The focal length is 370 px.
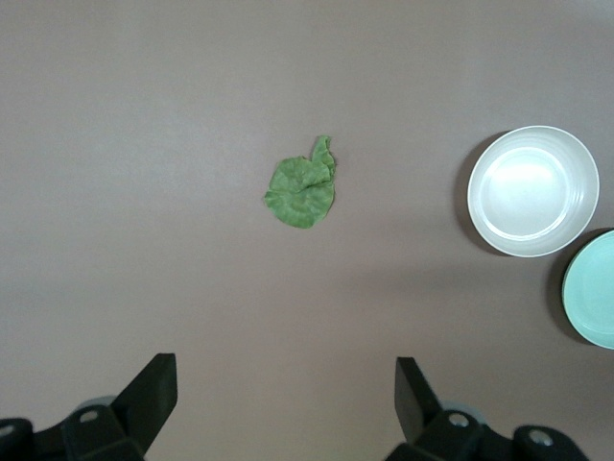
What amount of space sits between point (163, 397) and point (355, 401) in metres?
0.556

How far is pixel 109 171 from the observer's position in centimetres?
58.1

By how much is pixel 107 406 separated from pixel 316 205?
0.487m

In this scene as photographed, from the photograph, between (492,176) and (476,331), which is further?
(476,331)

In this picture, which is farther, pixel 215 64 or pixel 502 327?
pixel 502 327

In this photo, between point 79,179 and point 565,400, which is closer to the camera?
point 79,179

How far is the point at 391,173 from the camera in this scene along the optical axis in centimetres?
58.0

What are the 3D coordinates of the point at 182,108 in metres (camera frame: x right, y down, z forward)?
(-0.195, -0.194, 0.568)

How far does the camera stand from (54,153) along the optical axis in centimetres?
57.8

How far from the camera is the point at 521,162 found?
566 millimetres

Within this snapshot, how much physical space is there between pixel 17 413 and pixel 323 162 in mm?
674

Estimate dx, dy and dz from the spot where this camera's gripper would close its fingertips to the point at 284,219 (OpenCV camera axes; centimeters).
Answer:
(-3.0, -8.6, 42.5)

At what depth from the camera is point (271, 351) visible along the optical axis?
620mm

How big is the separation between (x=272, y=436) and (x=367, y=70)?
0.621 meters

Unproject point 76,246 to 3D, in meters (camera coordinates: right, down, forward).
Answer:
(-0.378, 0.019, 0.597)

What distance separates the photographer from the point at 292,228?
1.944ft

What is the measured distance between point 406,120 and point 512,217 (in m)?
0.224

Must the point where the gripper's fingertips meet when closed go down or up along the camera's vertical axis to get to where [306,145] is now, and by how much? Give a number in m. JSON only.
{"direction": "up", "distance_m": 0.200}

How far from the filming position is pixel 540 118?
56.6cm

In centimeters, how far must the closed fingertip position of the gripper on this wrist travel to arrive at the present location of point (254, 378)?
50.3

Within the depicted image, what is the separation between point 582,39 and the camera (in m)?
0.550

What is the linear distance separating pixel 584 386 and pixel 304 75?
0.689 m

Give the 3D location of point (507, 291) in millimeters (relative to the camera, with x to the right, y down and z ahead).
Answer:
(323, 93, 603)

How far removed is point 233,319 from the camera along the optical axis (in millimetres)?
612

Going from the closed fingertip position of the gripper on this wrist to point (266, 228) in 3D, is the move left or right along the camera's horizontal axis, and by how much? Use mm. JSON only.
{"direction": "left", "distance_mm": 59}
